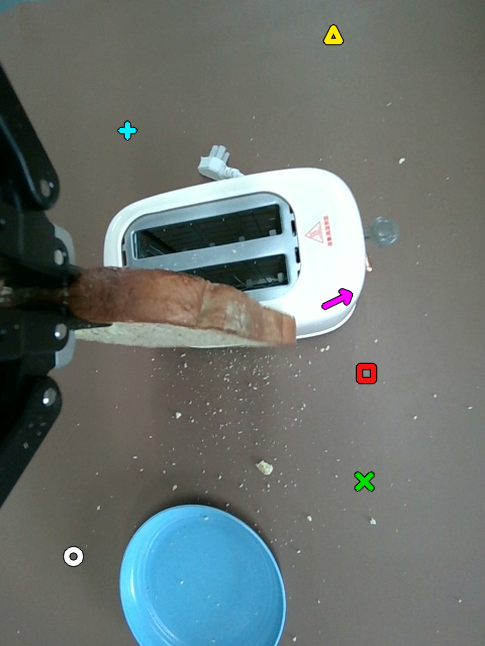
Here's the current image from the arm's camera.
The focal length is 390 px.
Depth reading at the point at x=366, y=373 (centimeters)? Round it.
44 centimeters.

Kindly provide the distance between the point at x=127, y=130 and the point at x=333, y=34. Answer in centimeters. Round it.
29 centimeters.

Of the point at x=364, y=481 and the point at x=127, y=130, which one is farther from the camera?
The point at x=127, y=130.

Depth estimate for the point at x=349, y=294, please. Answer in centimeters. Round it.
30 centimeters.

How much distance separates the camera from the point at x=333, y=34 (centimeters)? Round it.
47 centimeters.

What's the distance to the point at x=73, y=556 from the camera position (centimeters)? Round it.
50 centimeters.

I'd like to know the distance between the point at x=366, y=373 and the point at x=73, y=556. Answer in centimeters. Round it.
44 centimeters.

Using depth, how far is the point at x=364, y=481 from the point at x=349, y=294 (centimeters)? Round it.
25 centimeters.

